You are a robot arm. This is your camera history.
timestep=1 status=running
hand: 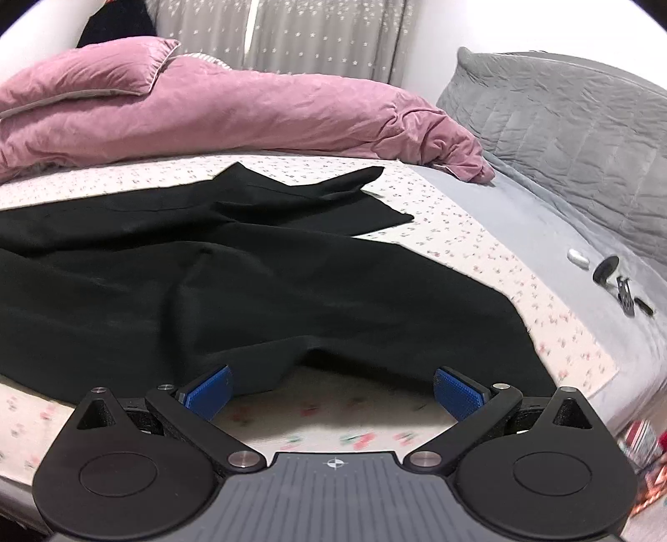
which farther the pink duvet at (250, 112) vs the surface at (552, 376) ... The pink duvet at (250, 112).
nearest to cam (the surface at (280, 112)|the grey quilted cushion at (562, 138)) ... The surface at (280, 112).
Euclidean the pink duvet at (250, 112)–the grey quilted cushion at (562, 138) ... 95.9 centimeters.
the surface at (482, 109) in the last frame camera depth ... 108.8 centimeters.
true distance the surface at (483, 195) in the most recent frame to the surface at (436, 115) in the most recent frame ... 27.9 centimeters.
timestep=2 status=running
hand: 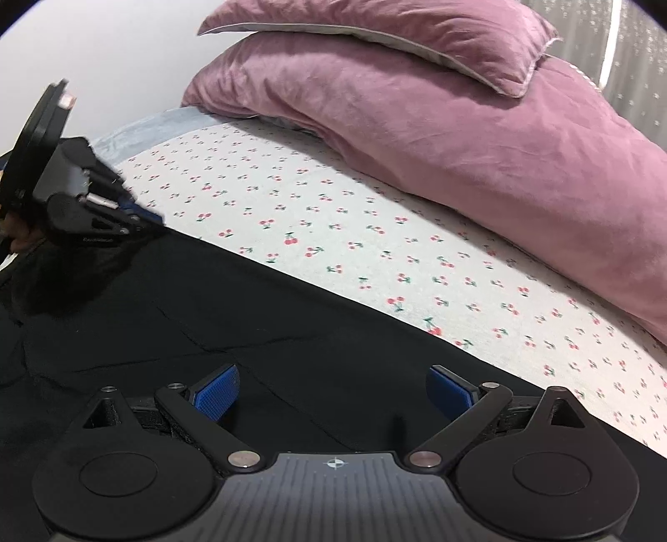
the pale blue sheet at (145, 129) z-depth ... 47.5 centimeters.
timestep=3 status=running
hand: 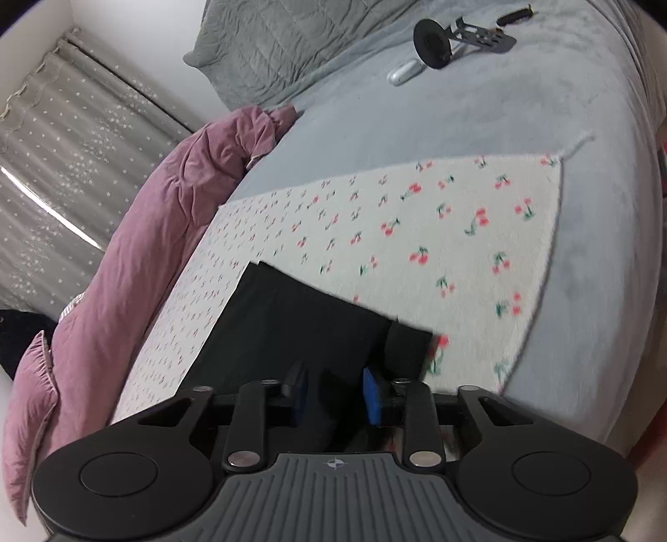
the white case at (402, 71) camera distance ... 34.8 centimeters.
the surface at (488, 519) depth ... 3.7 centimeters.
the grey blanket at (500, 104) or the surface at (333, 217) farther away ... The surface at (333, 217).
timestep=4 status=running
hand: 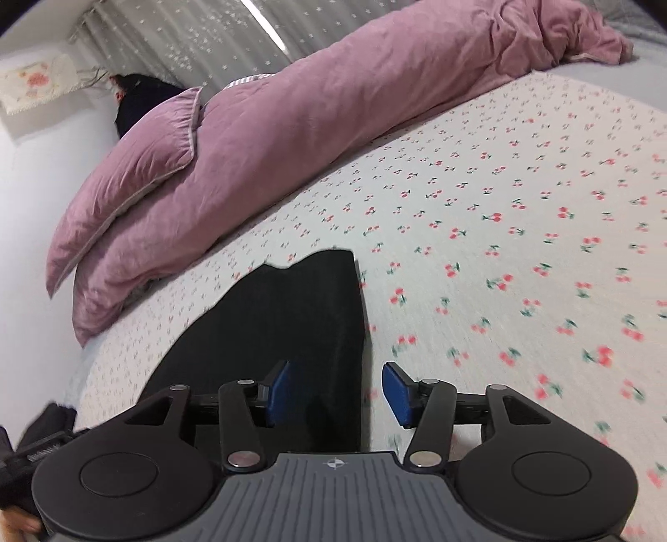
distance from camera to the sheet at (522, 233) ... 19.8 centimeters.
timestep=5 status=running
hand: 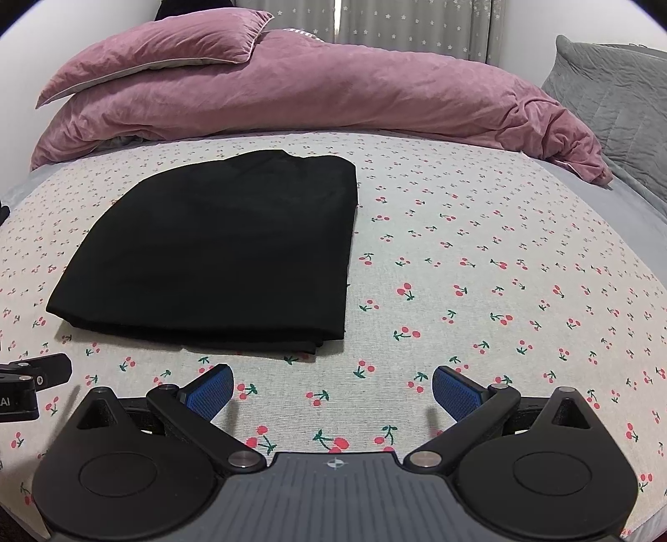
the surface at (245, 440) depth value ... 12.8 centimeters.
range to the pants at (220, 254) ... 20.3 centimeters.
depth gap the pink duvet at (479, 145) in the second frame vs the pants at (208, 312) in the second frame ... 5.3 centimeters.
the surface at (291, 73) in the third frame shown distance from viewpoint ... 84.9 centimeters.
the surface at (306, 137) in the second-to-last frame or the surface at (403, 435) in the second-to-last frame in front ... The surface at (403, 435) in the second-to-last frame.
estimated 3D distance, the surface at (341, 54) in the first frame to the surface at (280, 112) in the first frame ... 179.0 centimeters.
